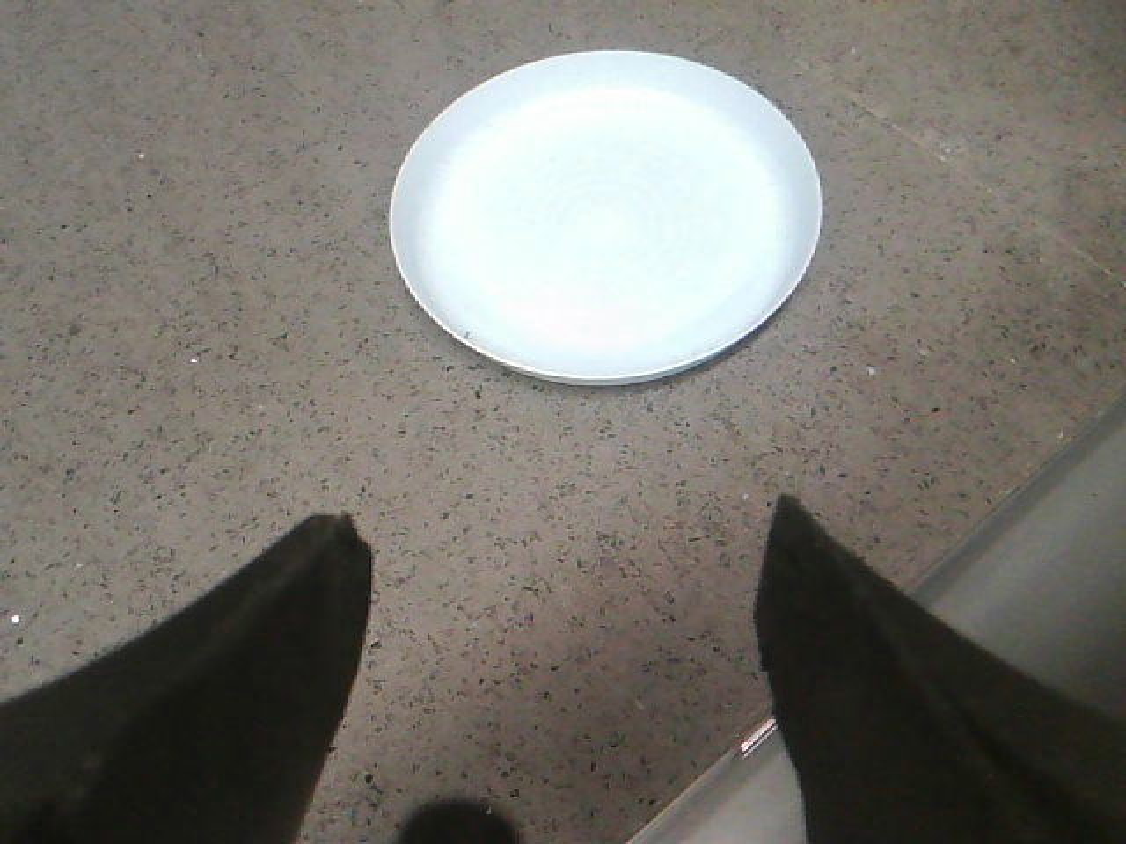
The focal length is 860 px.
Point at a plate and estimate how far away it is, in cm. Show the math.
Location: (607, 211)
Endpoints: (389, 218), (820, 218)
Span in pixels = 820 - 389 = 431 px
Physical span ~ 18.2 cm
Depth = focal length * physical span / span in pixels = 860 * 18.2 / 431 = 36.3 cm
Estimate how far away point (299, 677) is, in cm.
9.6
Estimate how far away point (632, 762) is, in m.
0.27
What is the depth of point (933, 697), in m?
0.08
